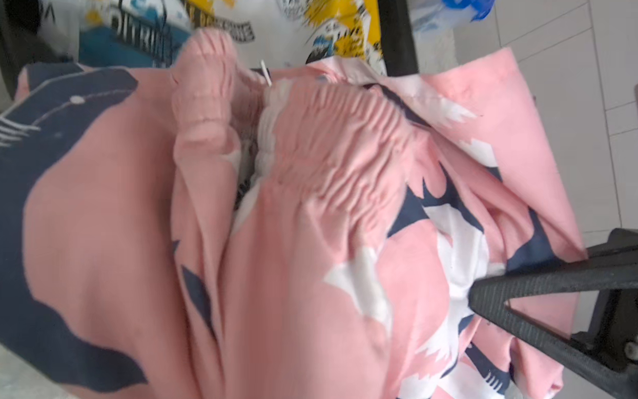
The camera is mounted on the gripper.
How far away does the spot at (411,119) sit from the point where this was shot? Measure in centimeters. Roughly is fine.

about 18 centimeters

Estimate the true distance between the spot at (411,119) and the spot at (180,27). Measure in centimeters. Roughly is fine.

about 17 centimeters

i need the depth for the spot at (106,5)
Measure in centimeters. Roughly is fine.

about 20 centimeters

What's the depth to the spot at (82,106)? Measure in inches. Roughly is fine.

about 4 inches

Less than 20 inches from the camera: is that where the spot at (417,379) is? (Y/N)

Y

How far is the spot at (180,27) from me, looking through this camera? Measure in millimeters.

about 242 millimeters

